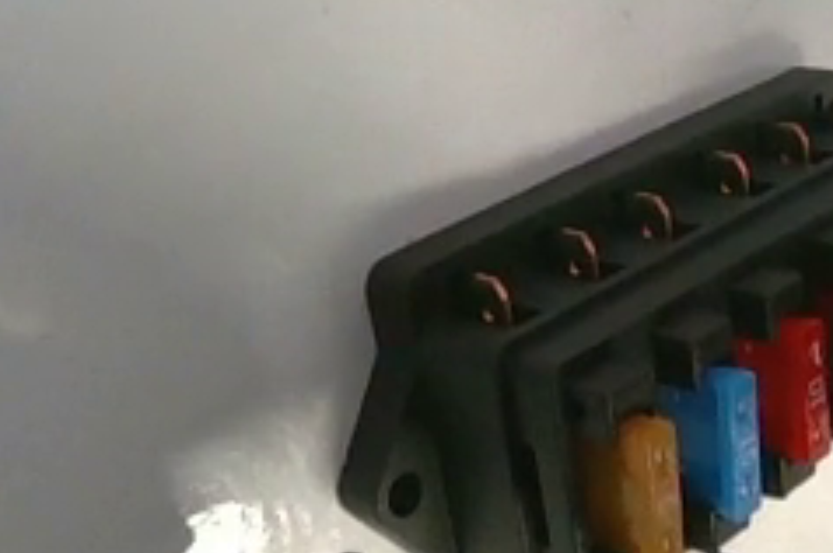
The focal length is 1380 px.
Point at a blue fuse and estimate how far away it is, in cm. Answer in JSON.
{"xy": [719, 418], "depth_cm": 16.4}
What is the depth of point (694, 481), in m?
0.168
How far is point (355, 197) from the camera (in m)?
0.162
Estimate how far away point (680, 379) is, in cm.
16.5
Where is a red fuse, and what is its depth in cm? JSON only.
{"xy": [789, 365], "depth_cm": 17.6}
